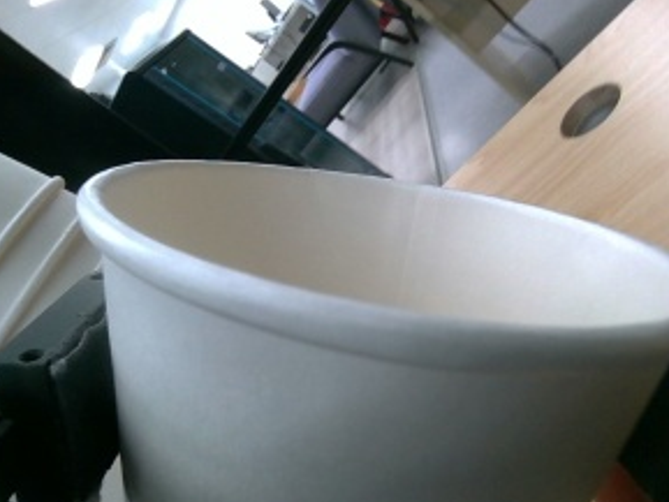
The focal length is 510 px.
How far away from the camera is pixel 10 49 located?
123.6 cm

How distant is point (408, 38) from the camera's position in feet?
11.879

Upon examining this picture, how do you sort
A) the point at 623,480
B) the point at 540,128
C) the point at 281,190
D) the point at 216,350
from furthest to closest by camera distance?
the point at 540,128 → the point at 281,190 → the point at 623,480 → the point at 216,350

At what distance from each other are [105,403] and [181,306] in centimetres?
3.3

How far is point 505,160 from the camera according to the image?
0.463 meters

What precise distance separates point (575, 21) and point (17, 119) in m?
1.852

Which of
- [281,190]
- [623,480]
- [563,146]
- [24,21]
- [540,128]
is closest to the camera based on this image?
[623,480]

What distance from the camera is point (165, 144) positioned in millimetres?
1521

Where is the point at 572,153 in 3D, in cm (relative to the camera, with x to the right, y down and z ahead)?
(18.0, -7.4, 39.1)

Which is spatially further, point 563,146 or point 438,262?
point 563,146

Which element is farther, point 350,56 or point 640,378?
point 350,56

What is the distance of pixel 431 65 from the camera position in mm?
2903

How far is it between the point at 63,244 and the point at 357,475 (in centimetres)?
17.3

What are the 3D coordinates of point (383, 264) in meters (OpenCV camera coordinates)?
(0.012, 0.003, 0.126)

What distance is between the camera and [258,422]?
0.162 feet

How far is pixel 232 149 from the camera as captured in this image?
4.343ft

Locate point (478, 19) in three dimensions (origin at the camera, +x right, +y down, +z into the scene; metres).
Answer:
(0.413, -0.668, 1.480)

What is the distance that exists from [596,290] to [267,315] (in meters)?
0.068

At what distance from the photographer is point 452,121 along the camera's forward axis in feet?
7.490

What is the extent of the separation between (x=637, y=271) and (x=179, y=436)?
0.237 feet

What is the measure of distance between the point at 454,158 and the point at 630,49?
1.686 metres

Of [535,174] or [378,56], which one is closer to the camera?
[535,174]

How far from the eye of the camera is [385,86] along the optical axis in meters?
3.485
